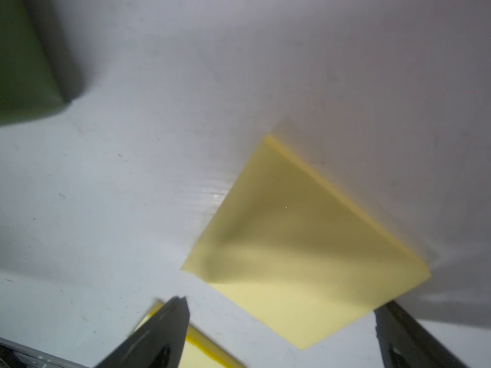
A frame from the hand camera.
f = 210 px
From where this photo was taken, how far away is the yellow sticky note located at (290,250), in cm? No need to be exact. Leave out the unit.
9

Check whether the width of the yellow sticky note located at (290,250) is under 6.3 cm. Answer yes or no.
no

